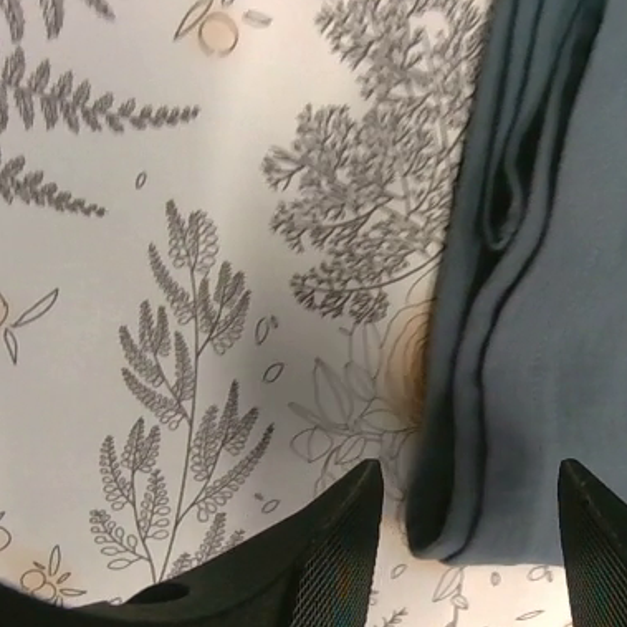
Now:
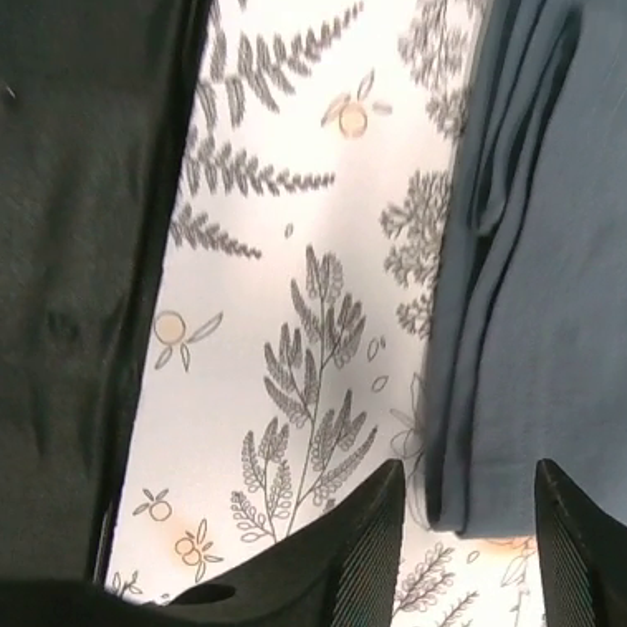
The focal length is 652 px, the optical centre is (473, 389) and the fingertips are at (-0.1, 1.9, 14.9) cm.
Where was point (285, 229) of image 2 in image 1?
[135, 178]
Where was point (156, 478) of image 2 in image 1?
out of view
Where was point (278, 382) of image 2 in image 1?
[141, 375]
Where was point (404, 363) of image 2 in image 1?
[303, 346]
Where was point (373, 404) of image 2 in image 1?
[266, 397]
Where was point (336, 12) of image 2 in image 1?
out of view
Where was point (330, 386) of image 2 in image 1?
[209, 377]
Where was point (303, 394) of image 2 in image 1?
[175, 388]
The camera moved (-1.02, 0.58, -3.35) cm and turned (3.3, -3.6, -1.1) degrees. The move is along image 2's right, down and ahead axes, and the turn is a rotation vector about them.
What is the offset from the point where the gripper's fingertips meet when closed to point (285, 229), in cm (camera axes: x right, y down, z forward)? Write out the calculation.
Match in image 1: (135, 178)
Lens distortion: small
Corrected for the turn = (135, 178) rotated by (-3.3, 3.6, 1.1) degrees = (194, 219)
Disparity in x = 194 - 285 = -91 px
Pixels from centre = 194 - 473 = -279 px
Depth = (focal length * move right - pixels from centre * move ahead) / disparity = (652 * (-1.02) - (-279) * (-3.35)) / (-91) = (-665.04 - 934.65) / (-91) = -1599.69 / (-91) = 17.6 cm
Right of the camera = (x - centre x) * depth / focal length = (285 - 473) * 17.6 / 652 = -5.1 cm
Down from the camera = (y - centre y) * depth / focal length = (229 - 389) * 17.6 / 652 = -4.3 cm
From the fingertips = (right, down, depth) - fingertips = (-5.1, -4.3, 17.6) - (-0.1, 1.9, 14.9) = (-5.0, -6.2, 2.7) cm
Between the fingers? no
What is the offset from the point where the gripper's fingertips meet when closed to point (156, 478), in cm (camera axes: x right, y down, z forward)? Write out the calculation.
Match in image 1: out of view, so can't triangulate
Depth ~ 18.0 cm
Right of the camera = (x - centre x) * depth / focal length = (156 - 473) * 18.0 / 652 = -8.8 cm
Down from the camera = (y - centre y) * depth / focal length = (478 - 389) * 18.0 / 652 = 2.5 cm
From the fingertips = (right, down, depth) - fingertips = (-8.8, 2.5, 18.0) - (-0.1, 1.9, 14.9) = (-8.7, 0.6, 3.1) cm
Between the fingers? no
